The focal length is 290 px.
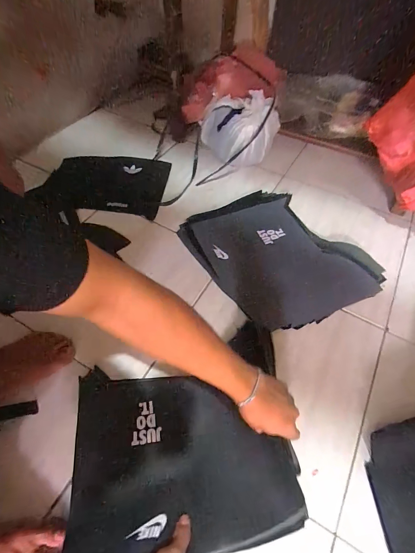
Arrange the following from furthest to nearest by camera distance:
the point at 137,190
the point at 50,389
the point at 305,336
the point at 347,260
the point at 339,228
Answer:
the point at 137,190, the point at 339,228, the point at 347,260, the point at 305,336, the point at 50,389

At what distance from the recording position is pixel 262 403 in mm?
409

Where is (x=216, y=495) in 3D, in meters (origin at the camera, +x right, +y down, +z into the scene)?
(0.013, 0.330, 0.439)

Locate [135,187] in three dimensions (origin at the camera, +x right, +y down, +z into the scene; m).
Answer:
(-0.232, -0.288, 0.945)

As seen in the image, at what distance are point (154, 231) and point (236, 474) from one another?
0.541m

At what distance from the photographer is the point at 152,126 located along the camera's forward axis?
1.000 metres

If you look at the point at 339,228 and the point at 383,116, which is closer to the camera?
the point at 383,116

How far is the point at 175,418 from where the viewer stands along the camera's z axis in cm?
52.0

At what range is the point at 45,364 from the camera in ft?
1.851

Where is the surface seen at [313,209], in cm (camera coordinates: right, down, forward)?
(30.3, -19.2, 83.0)

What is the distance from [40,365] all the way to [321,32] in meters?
1.040

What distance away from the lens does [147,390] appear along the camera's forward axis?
0.543m

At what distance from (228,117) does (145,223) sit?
1.332ft

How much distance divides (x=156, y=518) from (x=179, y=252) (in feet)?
1.643

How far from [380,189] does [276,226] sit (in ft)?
1.116

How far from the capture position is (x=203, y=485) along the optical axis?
1.482 feet

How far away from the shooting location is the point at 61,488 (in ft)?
1.535

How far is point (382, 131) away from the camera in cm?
68.0

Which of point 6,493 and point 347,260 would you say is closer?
point 6,493

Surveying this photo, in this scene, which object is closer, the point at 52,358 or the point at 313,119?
the point at 52,358

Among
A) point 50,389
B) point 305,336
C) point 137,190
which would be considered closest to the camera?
point 50,389

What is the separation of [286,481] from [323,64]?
1.042 m

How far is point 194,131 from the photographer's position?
1036mm
